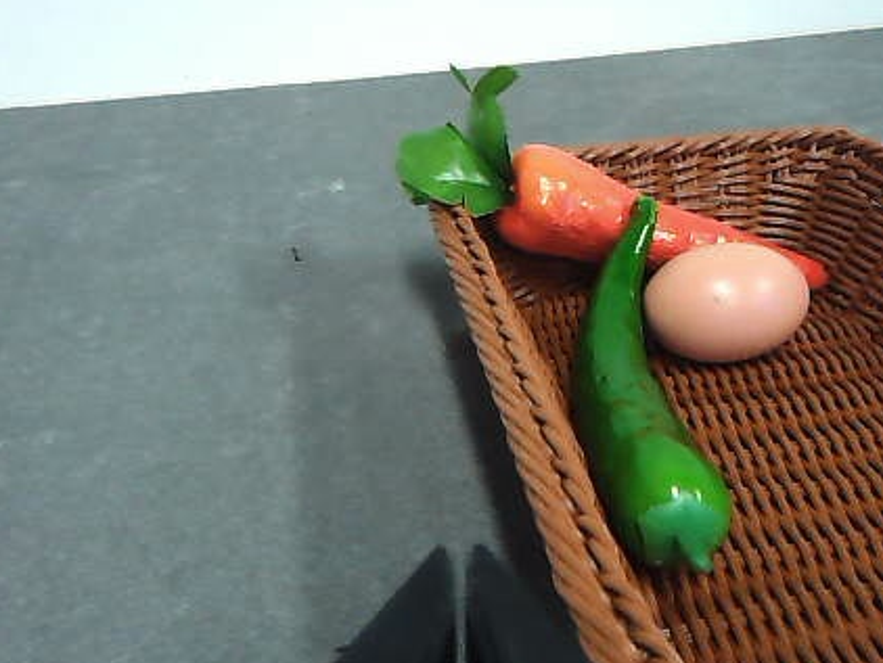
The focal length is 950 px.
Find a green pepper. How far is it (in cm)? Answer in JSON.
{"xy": [632, 408], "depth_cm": 28.9}
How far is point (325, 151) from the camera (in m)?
0.61
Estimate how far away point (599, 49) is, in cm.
76.8
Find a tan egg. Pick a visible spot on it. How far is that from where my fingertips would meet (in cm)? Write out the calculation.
Where the fingertips would meet: at (468, 572), depth ≈ 12.3 cm
Tan egg: at (729, 304), depth ≈ 33.7 cm
Forward = object depth - fingertip depth = 33.7 - 12.3 = 21.4 cm
Right of the fingertips ≈ 9.4 cm
Down from the fingertips ≈ -4.4 cm
Total distance = √(forward² + right² + down²) = √(21.4² + 9.4² + (-4.4)²) = 23.8 cm
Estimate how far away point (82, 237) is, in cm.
51.1
